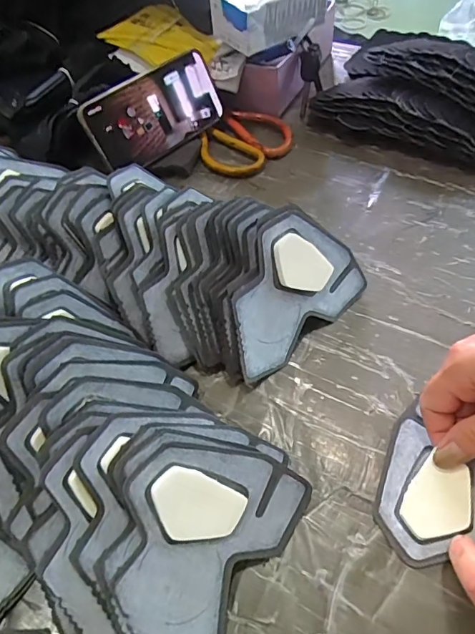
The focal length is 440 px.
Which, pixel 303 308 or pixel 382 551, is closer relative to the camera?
pixel 382 551

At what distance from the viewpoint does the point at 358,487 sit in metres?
0.286

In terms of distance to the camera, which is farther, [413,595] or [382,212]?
[382,212]

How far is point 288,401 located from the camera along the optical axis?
1.073ft

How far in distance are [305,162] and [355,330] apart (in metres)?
0.212

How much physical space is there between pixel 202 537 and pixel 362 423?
0.135 m

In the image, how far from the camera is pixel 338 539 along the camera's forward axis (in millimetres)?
270

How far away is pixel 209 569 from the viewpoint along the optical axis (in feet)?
0.828

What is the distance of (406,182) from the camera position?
44.7 cm

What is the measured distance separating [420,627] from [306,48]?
1.698ft

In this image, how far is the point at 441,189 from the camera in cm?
43.6

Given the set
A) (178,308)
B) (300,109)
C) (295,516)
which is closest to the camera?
(295,516)

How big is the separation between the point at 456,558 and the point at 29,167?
1.447ft

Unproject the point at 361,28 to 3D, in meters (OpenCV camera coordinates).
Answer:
(0.203, -0.473, 0.728)

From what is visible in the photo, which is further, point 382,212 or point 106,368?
point 382,212

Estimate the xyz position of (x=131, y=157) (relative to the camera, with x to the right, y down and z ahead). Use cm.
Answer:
(-10.7, -16.1, 45.0)

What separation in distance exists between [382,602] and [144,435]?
0.163 meters

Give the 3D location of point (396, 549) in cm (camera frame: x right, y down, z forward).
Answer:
(9.4, 13.7, 26.3)

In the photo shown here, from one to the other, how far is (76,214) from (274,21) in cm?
27.9

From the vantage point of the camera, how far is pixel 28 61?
49.5 centimetres

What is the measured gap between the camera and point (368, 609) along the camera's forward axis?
247 mm

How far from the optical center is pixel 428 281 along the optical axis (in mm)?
374

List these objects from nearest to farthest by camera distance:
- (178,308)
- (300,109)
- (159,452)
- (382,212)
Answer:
(159,452)
(178,308)
(382,212)
(300,109)
